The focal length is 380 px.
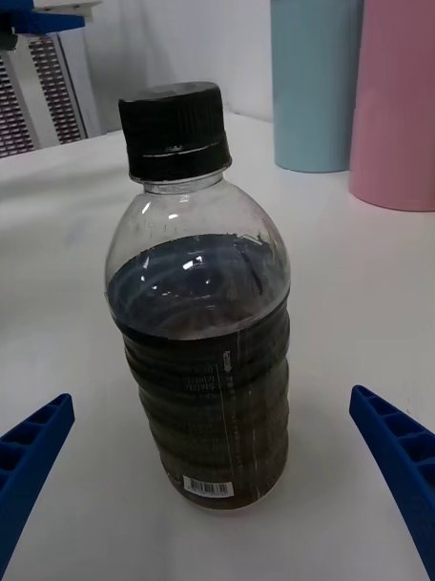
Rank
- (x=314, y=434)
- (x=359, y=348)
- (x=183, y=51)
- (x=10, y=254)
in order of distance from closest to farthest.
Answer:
(x=314, y=434)
(x=359, y=348)
(x=10, y=254)
(x=183, y=51)

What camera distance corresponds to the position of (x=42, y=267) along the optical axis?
407 millimetres

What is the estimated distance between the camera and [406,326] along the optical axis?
0.281 m

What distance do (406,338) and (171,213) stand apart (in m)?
0.226

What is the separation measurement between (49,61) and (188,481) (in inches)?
136.38

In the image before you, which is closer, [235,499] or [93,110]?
[235,499]

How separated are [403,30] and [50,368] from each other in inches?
16.94

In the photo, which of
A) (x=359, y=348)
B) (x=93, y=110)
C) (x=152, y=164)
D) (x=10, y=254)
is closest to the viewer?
(x=152, y=164)

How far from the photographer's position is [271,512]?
183mm

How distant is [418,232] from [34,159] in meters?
0.760

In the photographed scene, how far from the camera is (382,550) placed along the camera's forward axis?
0.542ft

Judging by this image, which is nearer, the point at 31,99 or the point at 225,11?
the point at 225,11

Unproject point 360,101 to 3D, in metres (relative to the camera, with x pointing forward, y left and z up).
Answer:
(0.427, -0.162, 0.215)

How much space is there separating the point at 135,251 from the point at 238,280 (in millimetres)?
33

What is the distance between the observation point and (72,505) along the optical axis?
193 mm

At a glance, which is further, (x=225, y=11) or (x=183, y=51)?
(x=183, y=51)

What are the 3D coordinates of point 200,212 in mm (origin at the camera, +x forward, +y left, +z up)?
(113, 5, 24)

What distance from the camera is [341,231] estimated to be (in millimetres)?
411

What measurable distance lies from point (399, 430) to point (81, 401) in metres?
0.202

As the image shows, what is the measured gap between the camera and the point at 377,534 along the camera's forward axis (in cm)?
17.1

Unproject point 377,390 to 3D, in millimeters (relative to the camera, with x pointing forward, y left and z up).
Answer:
(236, -100, -63)

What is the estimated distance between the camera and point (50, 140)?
140.5 cm

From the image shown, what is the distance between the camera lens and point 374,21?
14.68 inches
